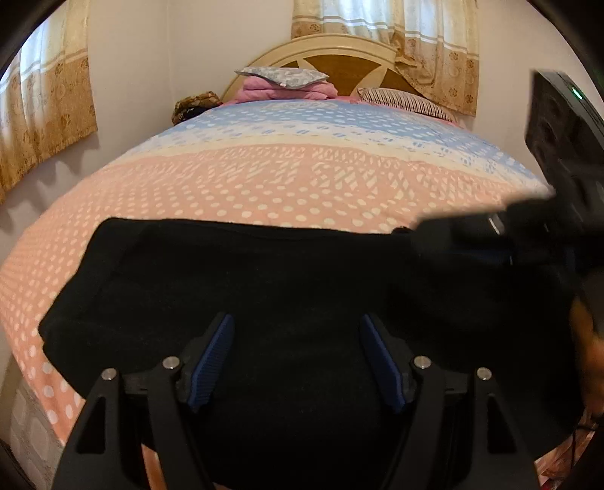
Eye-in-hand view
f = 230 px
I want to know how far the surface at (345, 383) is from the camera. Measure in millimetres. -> 81 millimetres
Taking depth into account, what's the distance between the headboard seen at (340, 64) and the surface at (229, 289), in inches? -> 68.3 inches
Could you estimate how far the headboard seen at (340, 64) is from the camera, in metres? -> 1.155 metres
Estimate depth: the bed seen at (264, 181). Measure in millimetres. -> 239 millimetres
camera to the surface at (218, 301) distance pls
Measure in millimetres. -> 114 millimetres
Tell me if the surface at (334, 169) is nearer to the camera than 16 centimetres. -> no
